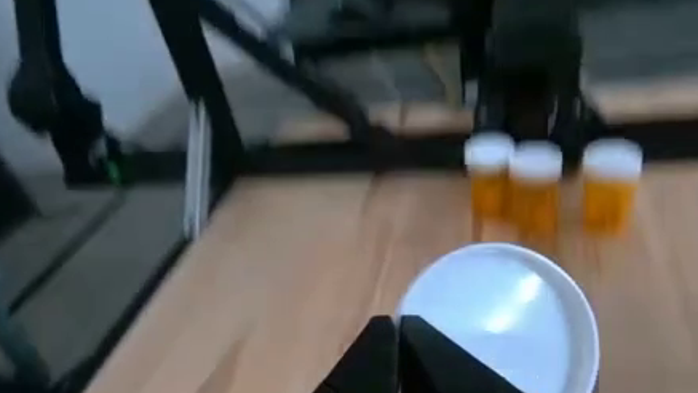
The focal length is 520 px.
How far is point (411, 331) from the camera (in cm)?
9.5
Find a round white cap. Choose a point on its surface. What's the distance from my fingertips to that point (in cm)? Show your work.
Where the fingertips would meet: at (402, 334), depth: about 10.9 cm
Round white cap: at (491, 144), depth: about 49.1 cm
Forward = object depth - fingertip depth = 49.1 - 10.9 = 38.2 cm
Right of the fingertips: about 12.1 cm
Down from the fingertips: about -11.5 cm
Distance = sqrt(forward^2 + right^2 + down^2) = sqrt(38.2^2 + 12.1^2 + (-11.5)^2) = 41.7 cm
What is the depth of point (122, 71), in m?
2.56
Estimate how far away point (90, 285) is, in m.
0.56
